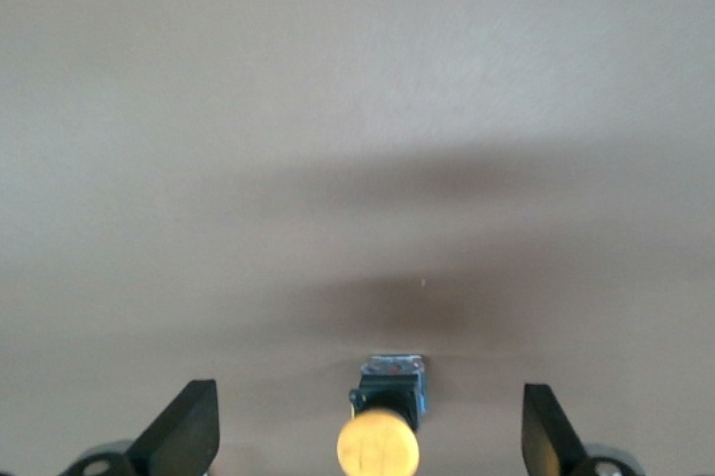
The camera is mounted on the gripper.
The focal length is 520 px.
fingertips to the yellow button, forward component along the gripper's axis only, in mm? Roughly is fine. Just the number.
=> 70
